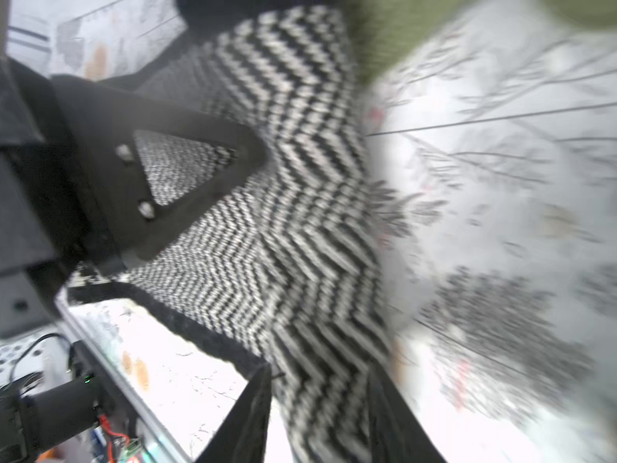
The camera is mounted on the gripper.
Query: The gripper must shift which way to line up with the fabric at (264,79), left or right? Tell me briefly.
Result: I'd say left.
Query: How far is it, along the gripper's heading, from the fingertips to the fabric at (264,79)? Tell me briefly.
Result: Close to 0.088 metres.
